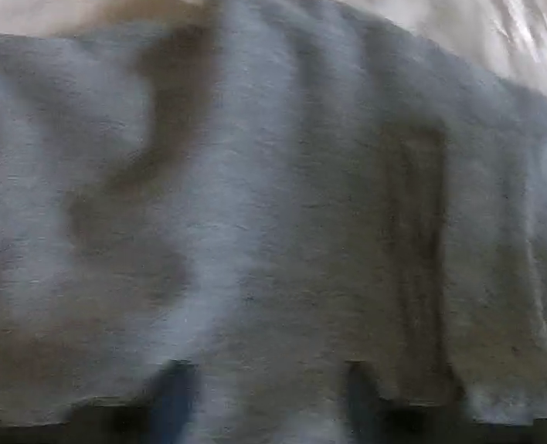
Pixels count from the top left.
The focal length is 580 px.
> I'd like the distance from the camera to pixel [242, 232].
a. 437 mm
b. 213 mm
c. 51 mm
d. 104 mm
b
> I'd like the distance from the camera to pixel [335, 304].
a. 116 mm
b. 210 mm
b
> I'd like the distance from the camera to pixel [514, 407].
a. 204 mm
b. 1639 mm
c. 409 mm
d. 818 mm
a
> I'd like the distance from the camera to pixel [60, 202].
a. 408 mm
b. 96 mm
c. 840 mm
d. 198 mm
d
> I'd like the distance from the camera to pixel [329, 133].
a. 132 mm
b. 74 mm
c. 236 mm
c
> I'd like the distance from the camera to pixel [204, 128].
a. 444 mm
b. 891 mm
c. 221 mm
c
